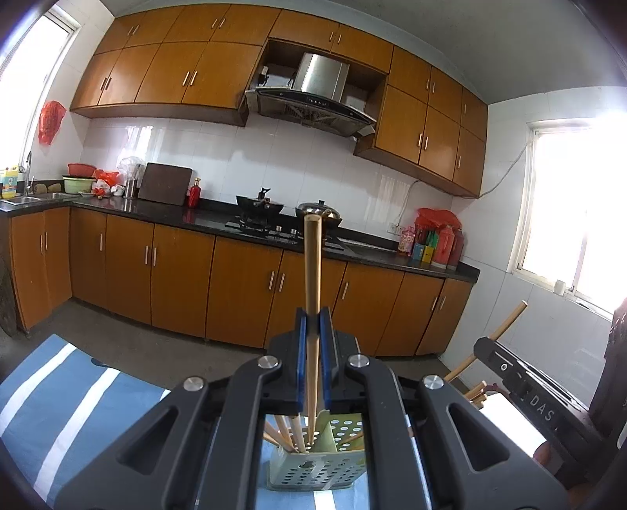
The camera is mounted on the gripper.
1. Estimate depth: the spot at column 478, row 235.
1.65 meters
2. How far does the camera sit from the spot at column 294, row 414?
0.07 meters
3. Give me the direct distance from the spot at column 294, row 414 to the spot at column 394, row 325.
1.64 meters
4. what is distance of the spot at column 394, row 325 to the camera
1.54 meters
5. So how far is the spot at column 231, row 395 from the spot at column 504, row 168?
2.20 meters
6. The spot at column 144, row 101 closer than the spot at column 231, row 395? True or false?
False
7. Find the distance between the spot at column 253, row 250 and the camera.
1.24 meters
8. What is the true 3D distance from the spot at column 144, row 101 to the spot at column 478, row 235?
2.70 meters
